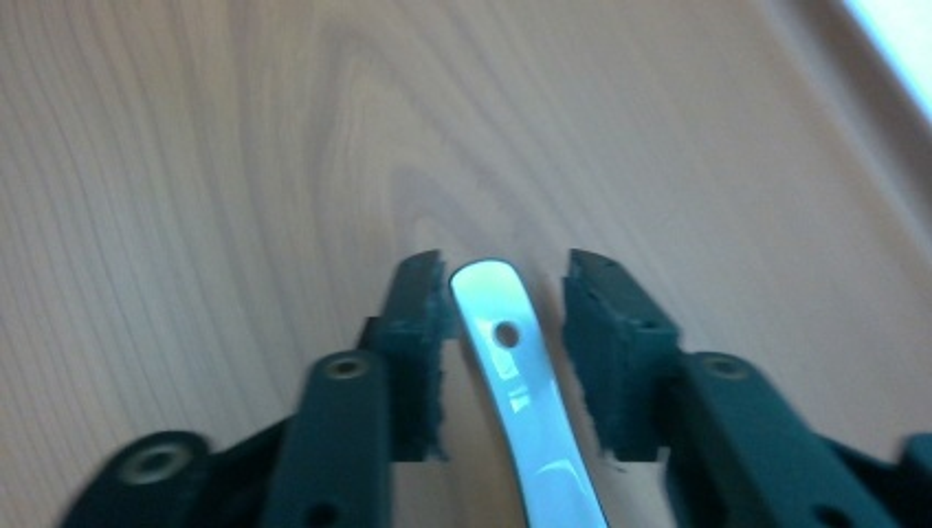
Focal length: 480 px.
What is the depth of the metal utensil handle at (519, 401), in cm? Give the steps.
Actual span ≈ 1.6 cm
Opposite edges: (497, 409), (557, 389)
Apparent span = √((557 - 497)² + (409 - 389)²) = 63 px
Distance = focal length × actual span / apparent span = 480 × 1.6 / 63 = 12.2 cm
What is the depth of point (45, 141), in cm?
13.5
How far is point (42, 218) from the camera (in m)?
0.13
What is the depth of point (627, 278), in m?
0.09
